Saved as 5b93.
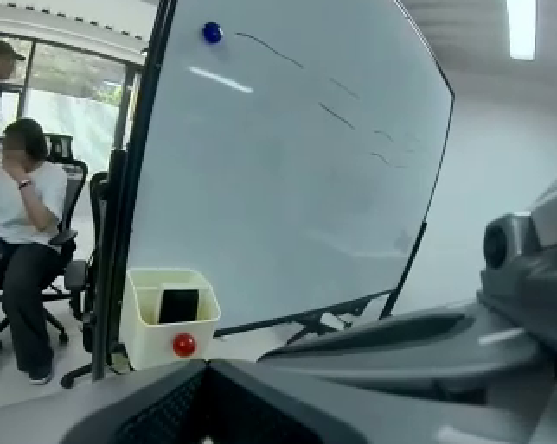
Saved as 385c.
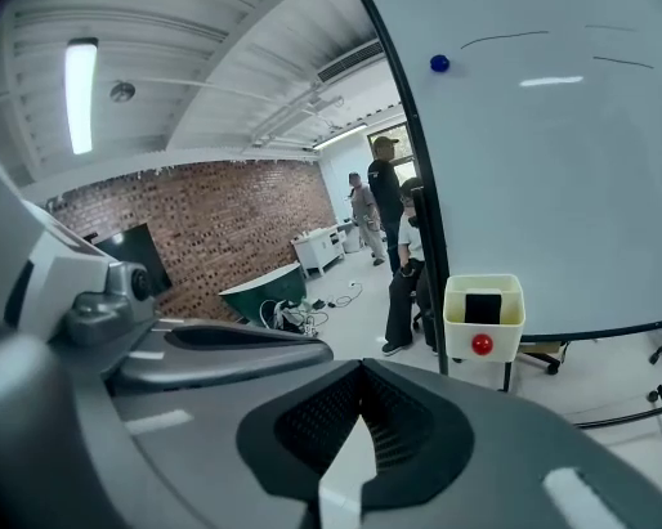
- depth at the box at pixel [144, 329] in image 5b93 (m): 0.27
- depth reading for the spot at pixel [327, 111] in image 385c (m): 2.42
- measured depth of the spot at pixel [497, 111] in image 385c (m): 0.16
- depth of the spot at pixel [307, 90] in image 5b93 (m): 0.45
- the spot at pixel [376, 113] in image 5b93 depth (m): 0.62
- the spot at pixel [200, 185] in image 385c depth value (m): 2.37
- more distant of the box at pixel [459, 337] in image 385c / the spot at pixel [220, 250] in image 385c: spot at pixel [220, 250] in image 385c
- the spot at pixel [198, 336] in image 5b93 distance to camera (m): 0.32
